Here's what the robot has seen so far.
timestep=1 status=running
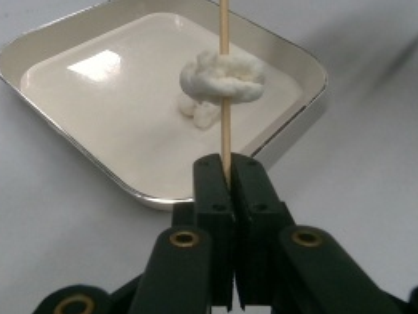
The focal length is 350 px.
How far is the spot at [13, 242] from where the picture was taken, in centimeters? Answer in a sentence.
The depth is 13.8 centimetres.

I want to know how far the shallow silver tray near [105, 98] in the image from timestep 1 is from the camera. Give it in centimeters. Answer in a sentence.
Its depth is about 19.7 centimetres.

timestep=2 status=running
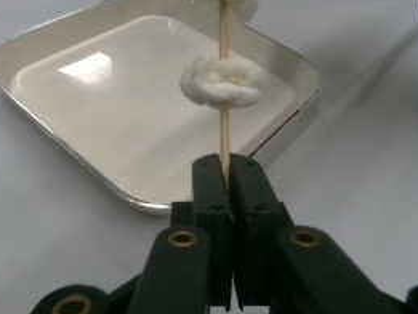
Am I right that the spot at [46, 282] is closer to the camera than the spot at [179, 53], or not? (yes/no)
Yes

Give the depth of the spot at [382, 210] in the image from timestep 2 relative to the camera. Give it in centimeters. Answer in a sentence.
The spot at [382, 210] in the image from timestep 2 sits about 18.0 centimetres away.

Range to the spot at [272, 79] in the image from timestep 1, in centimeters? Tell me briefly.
Maybe 22.9 centimetres.

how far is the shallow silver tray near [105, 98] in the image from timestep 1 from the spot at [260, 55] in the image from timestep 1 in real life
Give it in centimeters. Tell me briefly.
Around 10.9 centimetres.

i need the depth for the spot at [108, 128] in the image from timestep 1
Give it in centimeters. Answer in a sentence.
The camera is 18.3 centimetres from the spot at [108, 128] in the image from timestep 1.

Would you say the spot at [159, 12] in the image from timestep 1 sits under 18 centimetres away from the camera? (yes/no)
No

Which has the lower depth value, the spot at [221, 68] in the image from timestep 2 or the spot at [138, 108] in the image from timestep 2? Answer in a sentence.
The closer one is the spot at [221, 68] in the image from timestep 2.

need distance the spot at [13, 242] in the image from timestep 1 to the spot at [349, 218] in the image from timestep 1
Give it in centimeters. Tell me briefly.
Around 15.1 centimetres, point to point.

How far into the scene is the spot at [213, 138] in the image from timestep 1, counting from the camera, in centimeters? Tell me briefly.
Close to 18.8 centimetres.

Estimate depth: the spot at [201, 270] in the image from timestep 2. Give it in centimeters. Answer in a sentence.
The depth is 6.0 centimetres.

